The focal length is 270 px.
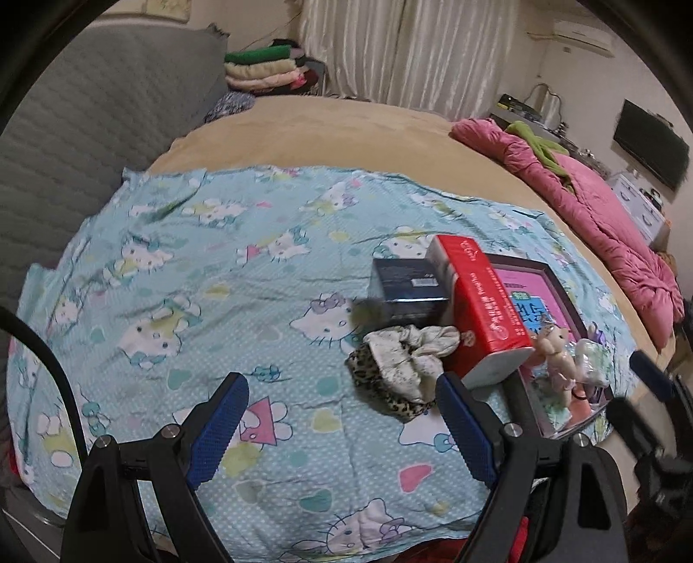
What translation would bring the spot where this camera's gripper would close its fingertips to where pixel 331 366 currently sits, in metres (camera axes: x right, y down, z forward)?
(-0.013, 0.033, 0.149)

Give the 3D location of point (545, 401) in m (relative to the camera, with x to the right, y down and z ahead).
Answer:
(0.238, 0.116, 0.233)

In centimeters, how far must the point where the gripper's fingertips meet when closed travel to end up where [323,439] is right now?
13.5

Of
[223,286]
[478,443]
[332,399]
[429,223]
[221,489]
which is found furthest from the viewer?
[429,223]

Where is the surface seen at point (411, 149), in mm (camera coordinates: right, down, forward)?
(229, -523, 776)

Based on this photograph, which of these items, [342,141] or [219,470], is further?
[342,141]

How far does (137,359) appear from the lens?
235 mm

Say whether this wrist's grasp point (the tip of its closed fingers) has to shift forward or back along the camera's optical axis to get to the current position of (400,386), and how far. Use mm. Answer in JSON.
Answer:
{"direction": "forward", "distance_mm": 111}

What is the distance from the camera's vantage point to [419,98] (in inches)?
83.97

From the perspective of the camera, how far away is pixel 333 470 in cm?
20.6

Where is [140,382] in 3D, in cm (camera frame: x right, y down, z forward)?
(-22.4, 8.7, 21.9)

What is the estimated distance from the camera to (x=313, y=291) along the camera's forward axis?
1.135ft

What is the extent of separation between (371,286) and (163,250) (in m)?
0.33

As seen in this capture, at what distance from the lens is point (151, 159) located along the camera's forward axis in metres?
0.58

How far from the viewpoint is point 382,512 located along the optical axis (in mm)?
189

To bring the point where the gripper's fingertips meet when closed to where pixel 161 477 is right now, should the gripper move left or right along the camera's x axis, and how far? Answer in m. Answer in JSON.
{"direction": "left", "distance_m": 0.051}

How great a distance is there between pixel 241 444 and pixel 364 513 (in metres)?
0.13

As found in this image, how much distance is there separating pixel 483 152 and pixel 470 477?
4.019 ft

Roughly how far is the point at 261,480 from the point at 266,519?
40mm

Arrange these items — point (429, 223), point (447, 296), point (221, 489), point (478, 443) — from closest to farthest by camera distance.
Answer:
point (478, 443), point (221, 489), point (447, 296), point (429, 223)

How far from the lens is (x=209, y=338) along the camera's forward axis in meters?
0.28

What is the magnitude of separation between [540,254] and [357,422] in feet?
1.86

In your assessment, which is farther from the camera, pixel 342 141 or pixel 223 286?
pixel 342 141

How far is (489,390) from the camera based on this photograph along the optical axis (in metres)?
0.28

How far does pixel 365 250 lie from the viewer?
41.4cm

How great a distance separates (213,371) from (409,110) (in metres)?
1.82

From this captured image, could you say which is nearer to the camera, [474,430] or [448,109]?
[474,430]
